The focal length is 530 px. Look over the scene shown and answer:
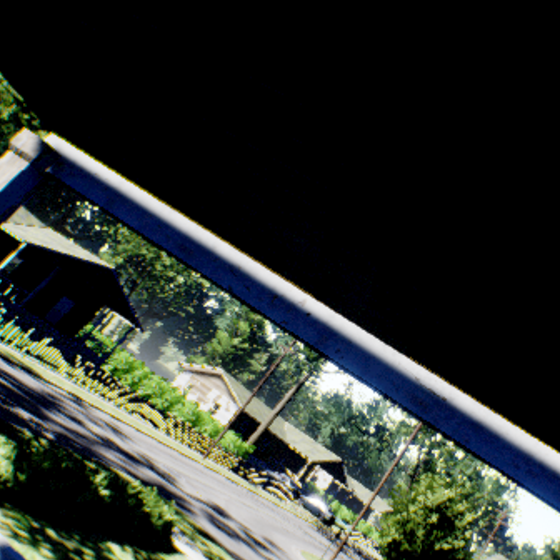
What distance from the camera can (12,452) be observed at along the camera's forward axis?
10.5m

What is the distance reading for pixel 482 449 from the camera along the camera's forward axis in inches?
124

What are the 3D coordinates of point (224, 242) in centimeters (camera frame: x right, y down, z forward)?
(-38, -25, 425)

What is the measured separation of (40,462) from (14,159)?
7886mm

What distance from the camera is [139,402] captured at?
107 feet

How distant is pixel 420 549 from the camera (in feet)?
82.6

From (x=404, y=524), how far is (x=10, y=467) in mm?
20145

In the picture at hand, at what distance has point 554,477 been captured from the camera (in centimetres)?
299

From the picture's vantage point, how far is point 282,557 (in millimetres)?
21324

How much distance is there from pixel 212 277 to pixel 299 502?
5606 centimetres

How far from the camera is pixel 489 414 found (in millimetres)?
3248

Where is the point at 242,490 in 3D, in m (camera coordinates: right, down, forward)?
(-2.21, 13.63, 33.82)

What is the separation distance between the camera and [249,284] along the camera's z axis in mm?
4044

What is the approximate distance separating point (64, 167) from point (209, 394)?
57.6 meters

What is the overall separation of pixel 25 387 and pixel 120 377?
31.0 meters

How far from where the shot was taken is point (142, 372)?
164ft

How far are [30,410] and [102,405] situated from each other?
10510 millimetres

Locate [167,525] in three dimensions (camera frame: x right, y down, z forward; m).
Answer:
(-2.63, 6.03, 13.09)
